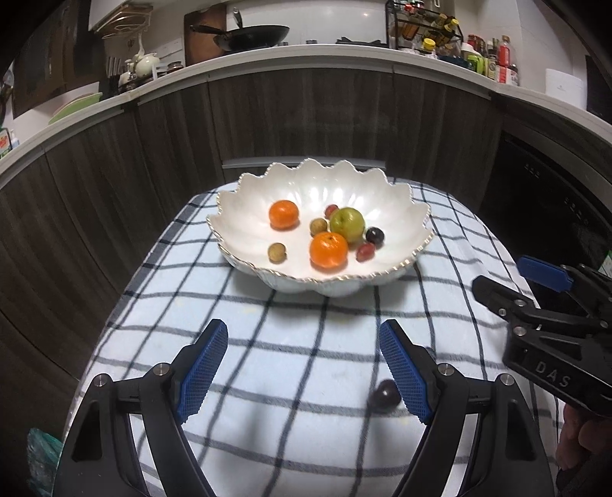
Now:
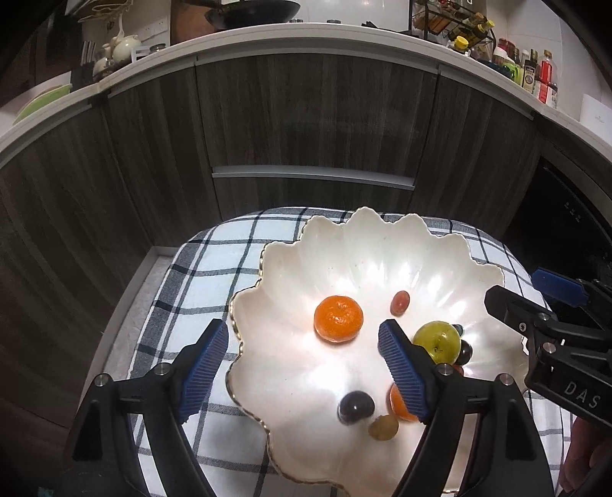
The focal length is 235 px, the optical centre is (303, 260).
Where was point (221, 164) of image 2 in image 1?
[229, 158]
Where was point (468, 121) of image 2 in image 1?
[426, 109]
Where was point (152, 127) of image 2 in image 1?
[174, 130]
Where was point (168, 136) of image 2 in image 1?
[188, 137]
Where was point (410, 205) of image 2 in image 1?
hidden
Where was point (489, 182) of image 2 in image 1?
[455, 162]
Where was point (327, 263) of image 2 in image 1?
[284, 192]
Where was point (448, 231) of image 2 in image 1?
[392, 185]
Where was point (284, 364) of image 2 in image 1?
[246, 235]
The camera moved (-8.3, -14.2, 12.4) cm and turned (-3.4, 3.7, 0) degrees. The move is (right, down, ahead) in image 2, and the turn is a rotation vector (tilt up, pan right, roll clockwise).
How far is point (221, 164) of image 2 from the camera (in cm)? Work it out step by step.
Same point in image 1: (229, 158)
Lens distortion: too large to triangulate
Estimated depth ~ 60.3 cm
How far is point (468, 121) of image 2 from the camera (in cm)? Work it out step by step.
Same point in image 1: (426, 109)
Lens distortion: too large to triangulate
Estimated depth ~ 41.6 cm
